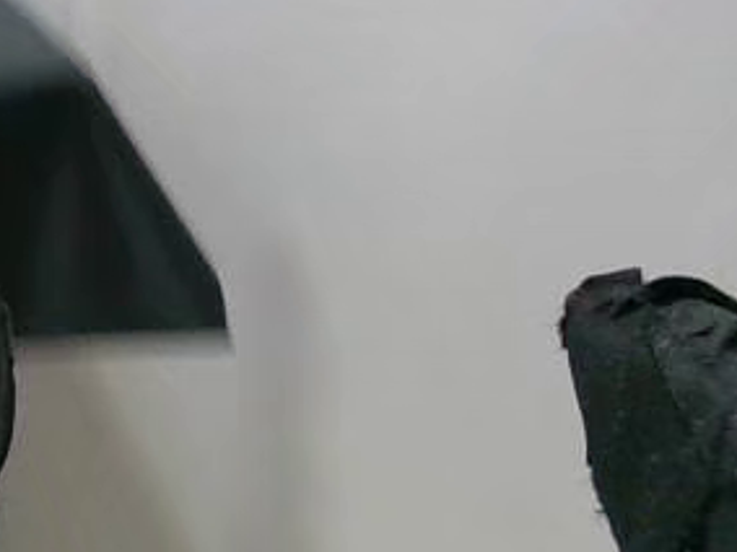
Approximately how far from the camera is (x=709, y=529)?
0.08 meters

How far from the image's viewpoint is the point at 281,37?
1.412 feet

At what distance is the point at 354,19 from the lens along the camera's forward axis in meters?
0.40

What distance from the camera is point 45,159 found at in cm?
37.2

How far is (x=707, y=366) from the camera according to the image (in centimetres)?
8.7

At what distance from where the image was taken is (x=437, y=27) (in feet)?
1.21
